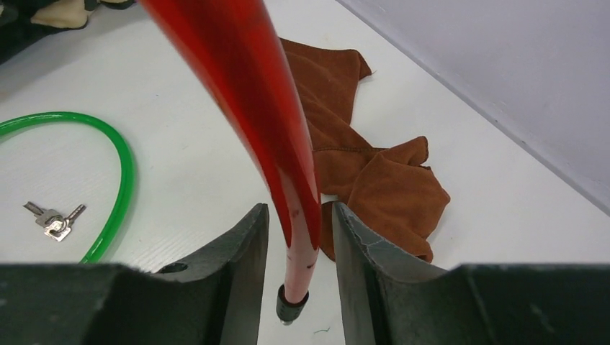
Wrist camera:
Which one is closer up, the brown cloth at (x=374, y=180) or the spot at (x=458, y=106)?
the brown cloth at (x=374, y=180)
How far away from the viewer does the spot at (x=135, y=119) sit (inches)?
about 15.1 in
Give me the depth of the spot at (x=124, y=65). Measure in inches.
about 16.5 in
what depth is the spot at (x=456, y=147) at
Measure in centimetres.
about 44.4 cm
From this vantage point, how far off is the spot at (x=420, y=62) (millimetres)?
about 535 mm
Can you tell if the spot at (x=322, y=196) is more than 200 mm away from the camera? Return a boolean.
true
